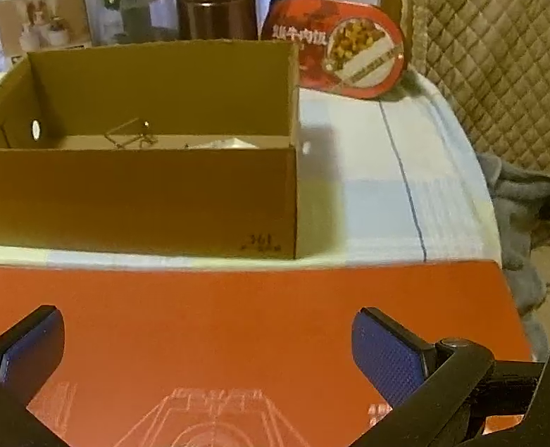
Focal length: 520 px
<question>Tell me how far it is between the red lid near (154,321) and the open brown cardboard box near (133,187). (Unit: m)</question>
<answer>0.117 metres.</answer>
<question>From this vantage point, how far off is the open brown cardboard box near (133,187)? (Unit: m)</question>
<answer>0.433 metres.</answer>
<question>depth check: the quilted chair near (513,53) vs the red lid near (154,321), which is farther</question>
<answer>The quilted chair.</answer>
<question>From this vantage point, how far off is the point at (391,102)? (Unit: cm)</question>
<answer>69.5 centimetres.</answer>
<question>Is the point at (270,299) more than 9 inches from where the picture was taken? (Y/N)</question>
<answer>Y.</answer>
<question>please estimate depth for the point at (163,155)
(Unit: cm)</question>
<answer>40.8 centimetres.</answer>
